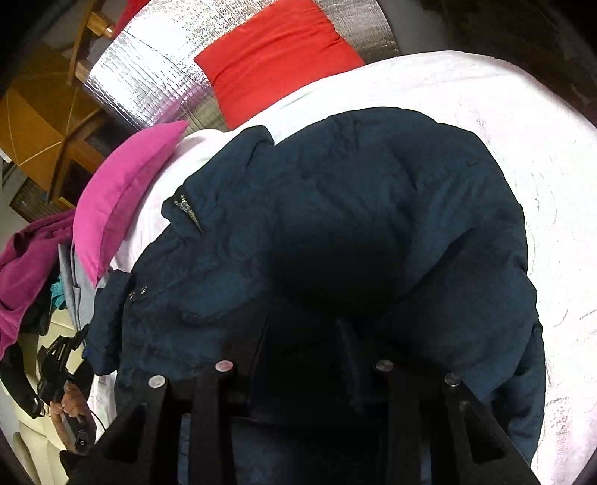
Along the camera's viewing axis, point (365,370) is 75 millimetres out.
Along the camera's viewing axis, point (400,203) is 114 millimetres out.
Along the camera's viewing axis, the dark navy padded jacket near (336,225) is 136 millimetres out.
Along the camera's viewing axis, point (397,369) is 70 millimetres out.
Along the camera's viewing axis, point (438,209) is 96 millimetres out.
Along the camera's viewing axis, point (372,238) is 120 millimetres out.
